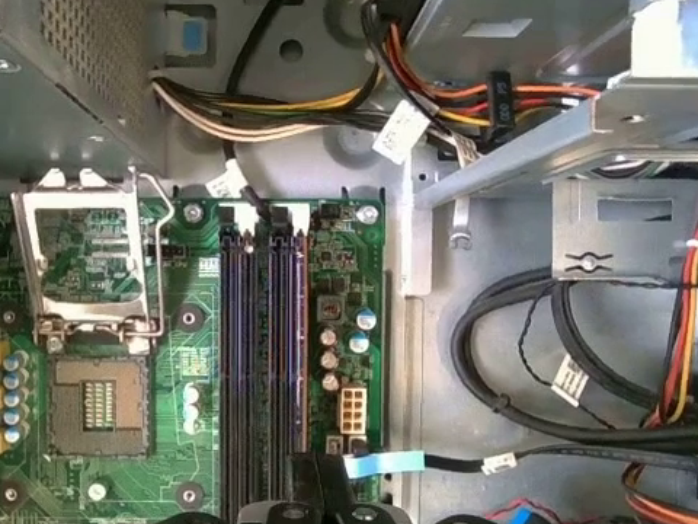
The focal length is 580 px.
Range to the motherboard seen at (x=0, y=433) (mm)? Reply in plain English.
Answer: Somewhere near 233 millimetres.
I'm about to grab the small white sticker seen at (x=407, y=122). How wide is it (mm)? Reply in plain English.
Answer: 13 millimetres, roughly.
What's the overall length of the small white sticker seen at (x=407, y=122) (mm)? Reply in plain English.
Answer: I'd say 19 millimetres.
